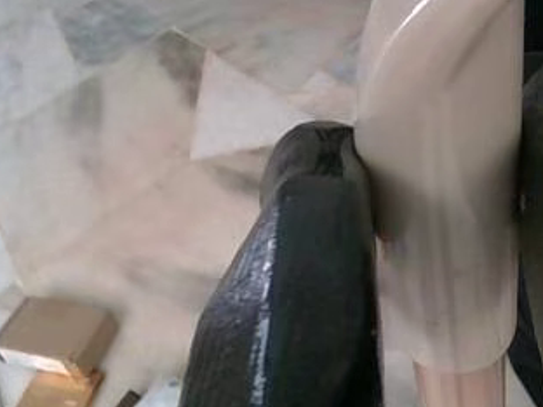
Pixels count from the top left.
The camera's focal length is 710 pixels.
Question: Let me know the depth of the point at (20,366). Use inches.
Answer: 38 in

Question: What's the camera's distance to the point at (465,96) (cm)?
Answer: 7 cm

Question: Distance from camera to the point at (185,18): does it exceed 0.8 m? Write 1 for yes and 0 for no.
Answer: 1

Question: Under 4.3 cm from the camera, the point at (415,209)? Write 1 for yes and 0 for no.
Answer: 0

